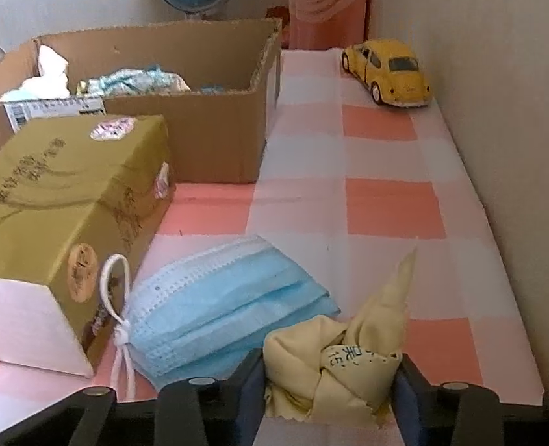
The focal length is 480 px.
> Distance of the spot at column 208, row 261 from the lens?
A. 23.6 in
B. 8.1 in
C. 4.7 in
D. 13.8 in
B.
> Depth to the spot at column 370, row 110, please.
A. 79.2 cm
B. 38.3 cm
B.
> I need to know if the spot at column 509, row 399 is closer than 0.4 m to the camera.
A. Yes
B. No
A.
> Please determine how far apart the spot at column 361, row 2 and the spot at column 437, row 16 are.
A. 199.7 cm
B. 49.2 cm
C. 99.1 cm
B.
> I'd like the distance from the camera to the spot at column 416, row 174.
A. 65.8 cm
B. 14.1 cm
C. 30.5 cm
C.
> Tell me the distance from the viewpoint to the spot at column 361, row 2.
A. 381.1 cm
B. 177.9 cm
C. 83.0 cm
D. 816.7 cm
C.
